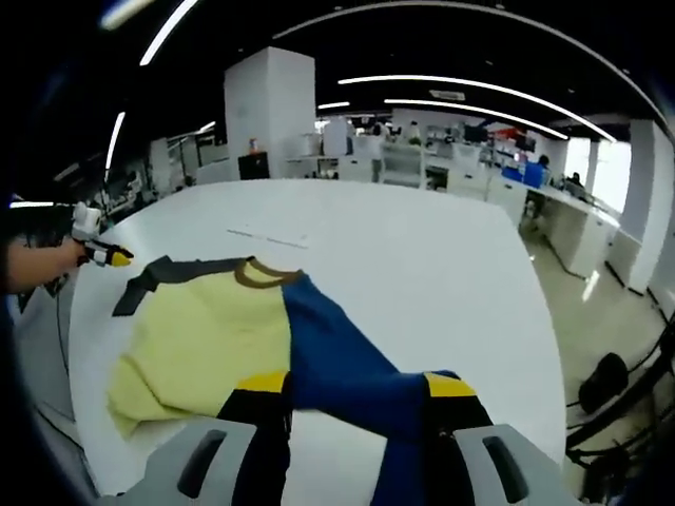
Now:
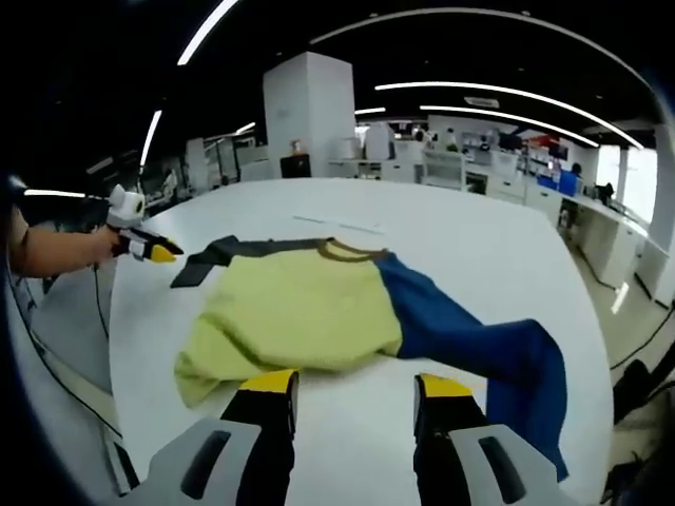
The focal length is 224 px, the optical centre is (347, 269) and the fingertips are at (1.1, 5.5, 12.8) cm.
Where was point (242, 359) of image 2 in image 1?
[153, 400]
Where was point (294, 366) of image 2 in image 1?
[192, 410]
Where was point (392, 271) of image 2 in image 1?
[297, 299]
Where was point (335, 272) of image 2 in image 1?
[245, 301]
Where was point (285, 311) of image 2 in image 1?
[188, 351]
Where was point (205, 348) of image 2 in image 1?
[123, 390]
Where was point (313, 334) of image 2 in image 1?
[207, 379]
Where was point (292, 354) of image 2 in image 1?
[189, 399]
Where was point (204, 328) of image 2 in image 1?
[122, 370]
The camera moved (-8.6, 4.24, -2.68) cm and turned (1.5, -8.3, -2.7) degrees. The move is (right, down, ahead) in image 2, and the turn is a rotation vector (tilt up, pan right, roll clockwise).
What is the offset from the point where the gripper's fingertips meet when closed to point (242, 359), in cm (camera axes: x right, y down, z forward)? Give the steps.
Match in image 1: (153, 400)
Lens distortion: too large to triangulate
Depth by eye ≈ 18.8 cm
Right of the camera ≈ -10.2 cm
Down from the camera ≈ 8.7 cm
From the fingertips = (right, down, depth) - fingertips = (-10.2, 8.7, 18.8) - (1.1, 5.5, 12.8) = (-11.3, 3.2, 6.0) cm
Between the fingers? no
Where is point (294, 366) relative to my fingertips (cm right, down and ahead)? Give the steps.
Match in image 1: (192, 410)
Lens distortion: too large to triangulate
Depth by eye ≈ 18.8 cm
Right of the camera ≈ -4.8 cm
Down from the camera ≈ 8.9 cm
From the fingertips = (right, down, depth) - fingertips = (-4.8, 8.9, 18.8) - (1.1, 5.5, 12.8) = (-5.9, 3.4, 6.0) cm
Between the fingers? no
